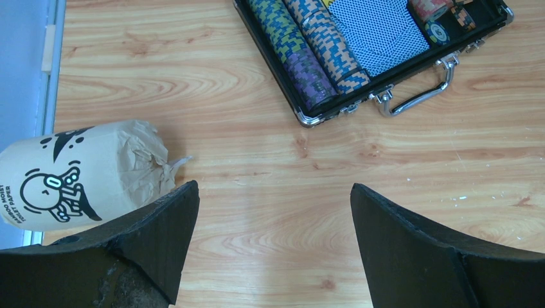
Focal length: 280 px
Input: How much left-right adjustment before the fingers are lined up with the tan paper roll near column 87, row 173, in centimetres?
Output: 16.9 centimetres left.
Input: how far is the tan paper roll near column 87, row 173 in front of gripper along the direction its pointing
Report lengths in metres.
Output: ~0.062 metres.
